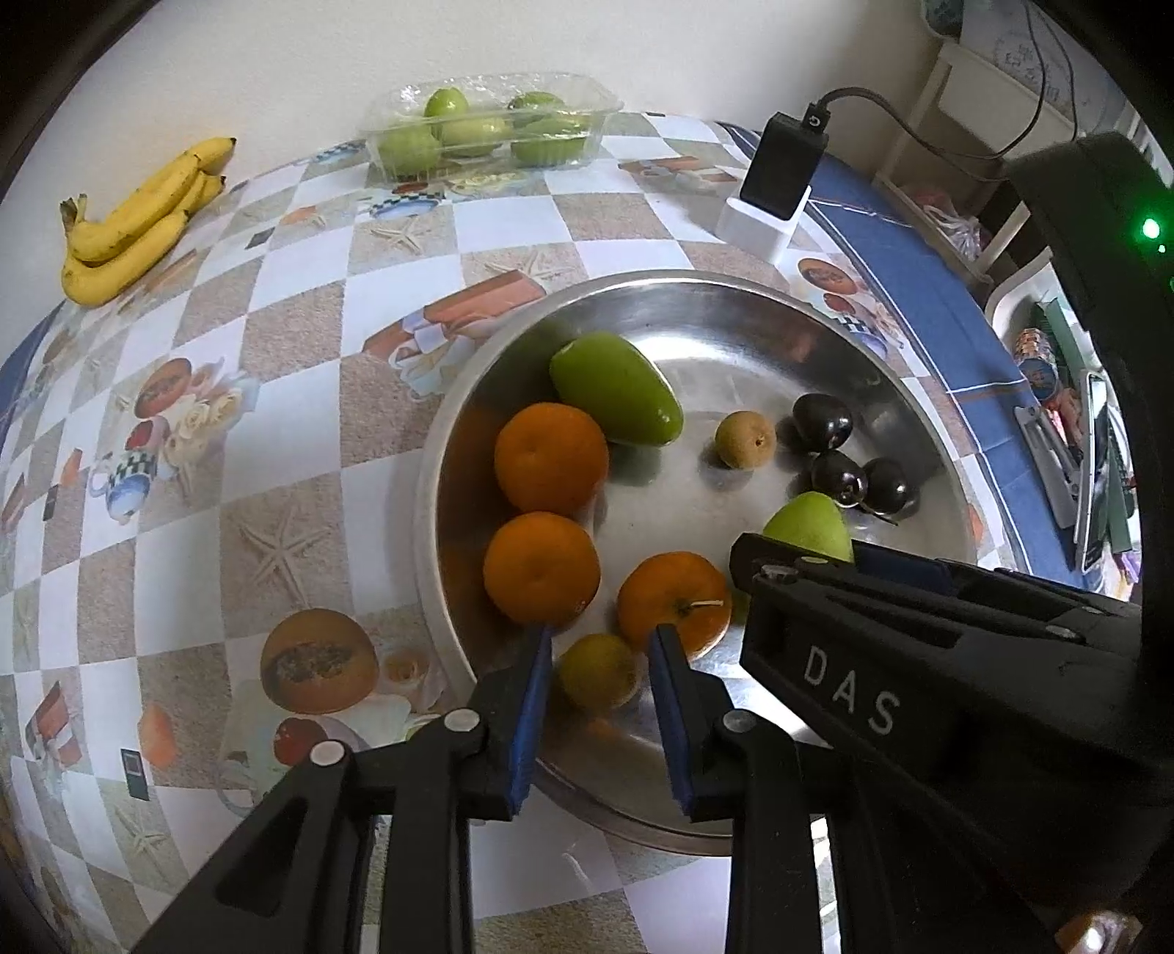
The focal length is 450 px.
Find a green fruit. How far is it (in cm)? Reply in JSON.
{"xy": [601, 376], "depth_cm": 16.0}
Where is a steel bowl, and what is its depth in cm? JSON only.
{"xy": [731, 343], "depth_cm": 20.4}
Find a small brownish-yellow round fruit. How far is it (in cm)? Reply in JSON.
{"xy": [743, 439], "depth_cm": 16.9}
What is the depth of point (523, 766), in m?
0.07
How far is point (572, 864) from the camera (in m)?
0.12
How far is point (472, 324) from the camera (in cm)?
19.8
